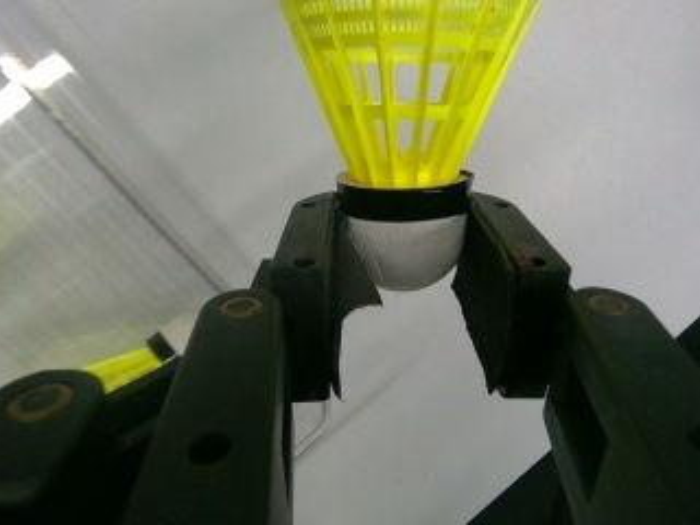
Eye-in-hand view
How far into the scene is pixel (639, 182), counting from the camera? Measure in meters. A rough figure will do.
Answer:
0.23m
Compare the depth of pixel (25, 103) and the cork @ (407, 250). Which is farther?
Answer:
pixel (25, 103)
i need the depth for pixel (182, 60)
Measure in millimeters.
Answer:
185mm
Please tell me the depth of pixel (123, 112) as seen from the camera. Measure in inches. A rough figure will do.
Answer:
7in
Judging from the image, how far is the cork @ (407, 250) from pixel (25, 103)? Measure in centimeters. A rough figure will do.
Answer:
17cm
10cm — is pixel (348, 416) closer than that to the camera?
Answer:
no
